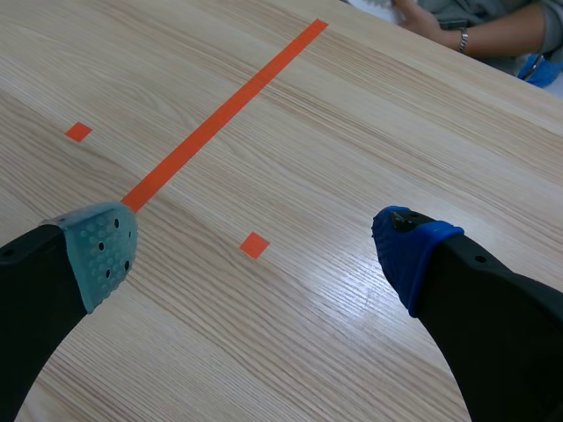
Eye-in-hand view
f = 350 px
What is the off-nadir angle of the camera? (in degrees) 29
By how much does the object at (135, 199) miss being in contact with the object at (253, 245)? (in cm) 9.7
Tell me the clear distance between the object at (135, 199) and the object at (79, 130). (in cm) 8.3
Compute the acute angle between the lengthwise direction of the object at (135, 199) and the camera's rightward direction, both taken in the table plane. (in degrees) 57
